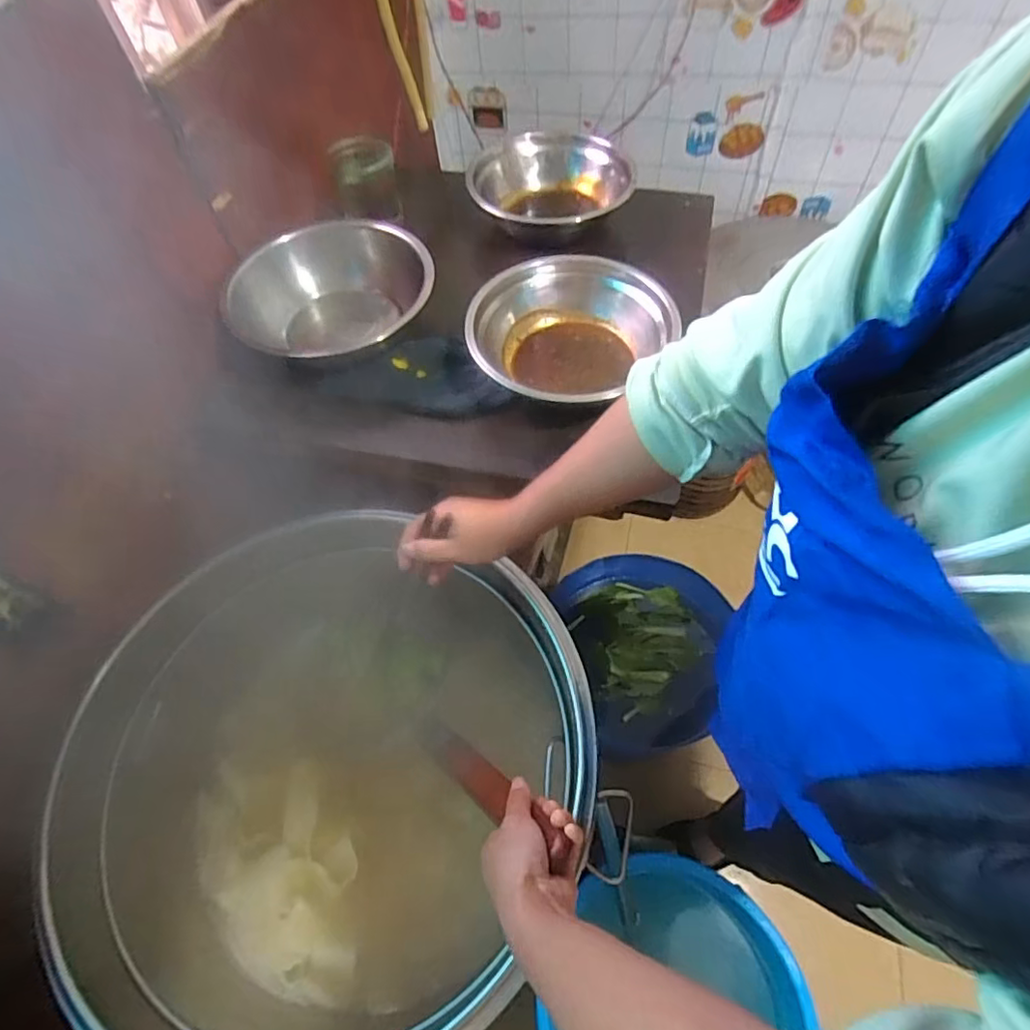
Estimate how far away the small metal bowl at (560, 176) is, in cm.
87.3
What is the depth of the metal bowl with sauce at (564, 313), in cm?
71.0
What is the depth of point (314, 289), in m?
0.708
